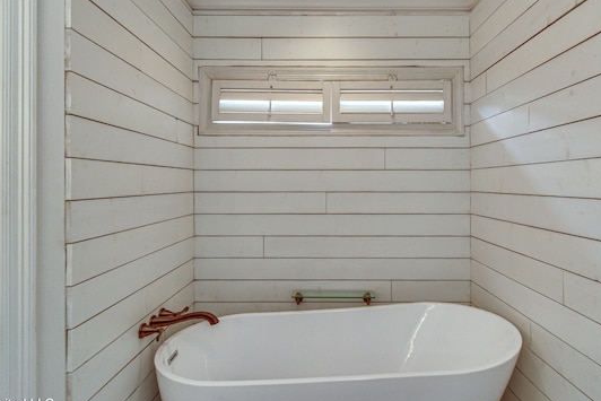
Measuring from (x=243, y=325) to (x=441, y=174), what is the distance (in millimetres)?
1382

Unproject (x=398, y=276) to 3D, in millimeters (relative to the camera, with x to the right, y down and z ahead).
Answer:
(580, 442, 1956)

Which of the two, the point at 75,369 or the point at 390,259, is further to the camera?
the point at 390,259

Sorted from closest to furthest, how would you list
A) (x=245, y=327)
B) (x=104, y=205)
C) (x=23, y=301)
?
(x=23, y=301)
(x=104, y=205)
(x=245, y=327)

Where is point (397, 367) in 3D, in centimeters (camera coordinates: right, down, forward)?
(51, 86, 175)

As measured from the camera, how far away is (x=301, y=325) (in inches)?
69.3

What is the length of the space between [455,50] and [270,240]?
1572 mm

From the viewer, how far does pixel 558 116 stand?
118cm

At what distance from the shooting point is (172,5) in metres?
1.66

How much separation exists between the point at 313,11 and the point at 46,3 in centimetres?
134

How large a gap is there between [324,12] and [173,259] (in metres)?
1.60

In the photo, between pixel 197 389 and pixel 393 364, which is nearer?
pixel 197 389

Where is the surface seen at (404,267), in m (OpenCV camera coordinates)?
(0.62, 0.39, 1.95)

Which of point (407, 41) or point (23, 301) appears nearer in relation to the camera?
point (23, 301)

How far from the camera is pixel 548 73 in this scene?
1.22 metres

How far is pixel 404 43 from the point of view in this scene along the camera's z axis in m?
1.89

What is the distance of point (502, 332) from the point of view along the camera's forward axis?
1463mm

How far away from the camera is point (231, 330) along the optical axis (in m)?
1.72

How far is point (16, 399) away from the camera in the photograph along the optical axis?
0.97 meters

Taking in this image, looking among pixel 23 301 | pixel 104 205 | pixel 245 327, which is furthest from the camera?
pixel 245 327

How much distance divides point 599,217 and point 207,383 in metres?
1.40

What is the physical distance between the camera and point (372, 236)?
1.96 m

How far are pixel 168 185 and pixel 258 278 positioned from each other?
2.44ft
